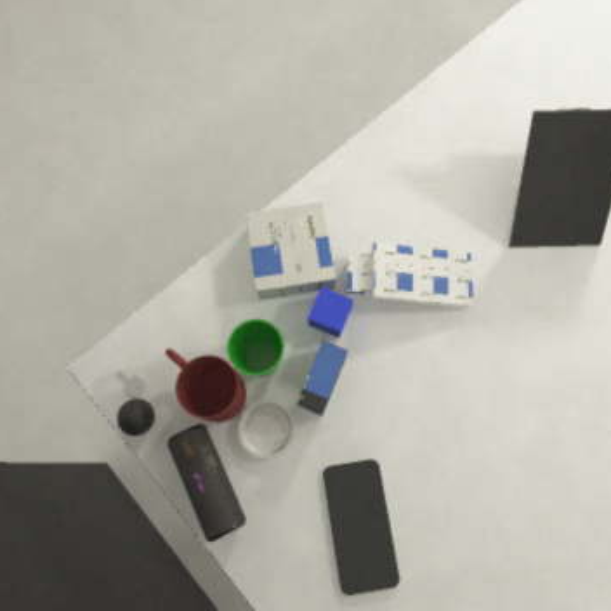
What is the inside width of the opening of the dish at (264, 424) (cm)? 7 cm
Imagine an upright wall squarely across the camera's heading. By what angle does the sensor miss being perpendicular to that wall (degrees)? 14 degrees
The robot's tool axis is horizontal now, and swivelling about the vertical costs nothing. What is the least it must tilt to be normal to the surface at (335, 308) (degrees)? 89 degrees
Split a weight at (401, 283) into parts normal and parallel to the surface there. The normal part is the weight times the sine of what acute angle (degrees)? 76 degrees
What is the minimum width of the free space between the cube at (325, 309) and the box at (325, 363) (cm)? 2 cm
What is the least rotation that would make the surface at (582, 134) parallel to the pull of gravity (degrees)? 39 degrees
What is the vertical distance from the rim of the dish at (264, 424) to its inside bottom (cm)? 1 cm
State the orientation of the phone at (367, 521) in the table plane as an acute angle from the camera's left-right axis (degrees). 81 degrees
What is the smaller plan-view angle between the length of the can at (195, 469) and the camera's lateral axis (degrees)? 64 degrees
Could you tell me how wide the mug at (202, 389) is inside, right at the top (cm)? 7 cm
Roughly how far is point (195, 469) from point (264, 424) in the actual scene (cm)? 11 cm
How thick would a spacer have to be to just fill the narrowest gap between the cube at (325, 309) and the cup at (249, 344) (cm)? 5 cm
